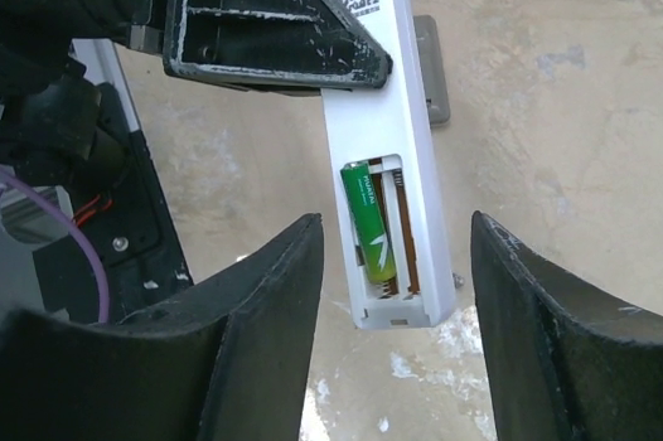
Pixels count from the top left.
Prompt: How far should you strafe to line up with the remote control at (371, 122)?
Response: 0.9 cm left

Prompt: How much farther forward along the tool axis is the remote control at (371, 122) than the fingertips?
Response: approximately 4.4 cm

